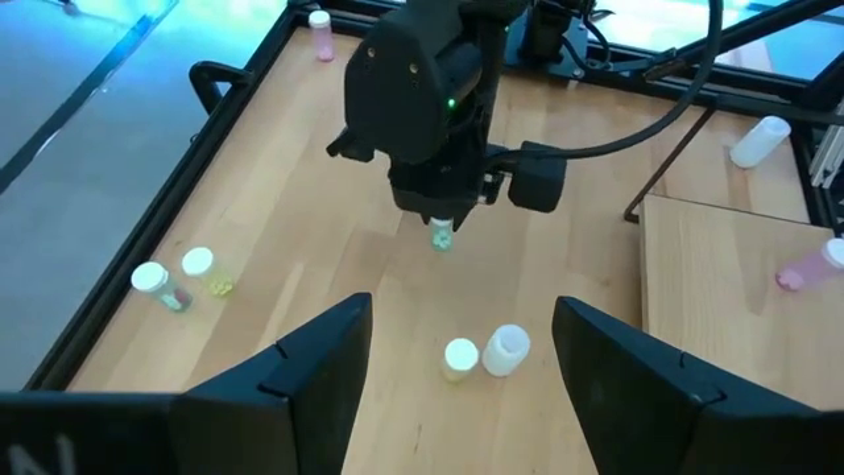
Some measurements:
The small pale bottle at pixel x=443, y=248 is located 35 centimeters from the end effector's fingertips.
Horizontally, the pink bottle at pixel x=819, y=265 is offset from the gripper to the right.
